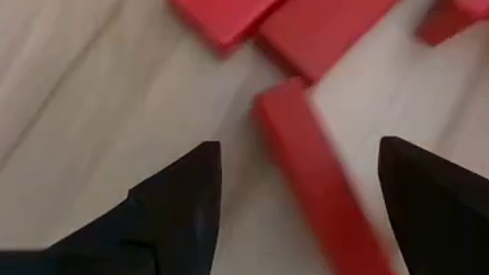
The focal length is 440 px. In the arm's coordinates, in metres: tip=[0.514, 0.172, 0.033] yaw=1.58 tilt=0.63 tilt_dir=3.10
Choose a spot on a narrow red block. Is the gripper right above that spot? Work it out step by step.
Narrow red block: pixel (325, 193)
Going straight down, the gripper lands at: (296, 160)
Error right in the image: about 0.008 m
Error up in the image: about -0.009 m
Image right, in the arm's axes = (cos(yaw), sin(yaw)) = (cos(1.58), sin(1.58)) = (-0.009, 1.000)
Image up, in the arm's axes = (-sin(yaw), cos(yaw)) = (-1.000, -0.009)
Move = error right * image right + error up * image up = 0.008 * (-0.009, 1.000) + (-0.009) * (-1.000, -0.009) = (0.009, 0.008) m
New position = tip + move = (0.514, 0.172) + (0.009, 0.008) = (0.523, 0.180) m
Distance to move = sqrt(0.009^2 + 0.008^2) = 0.012 m
Lined up (within 0.02 m)? 0.012 < 0.02, so yes
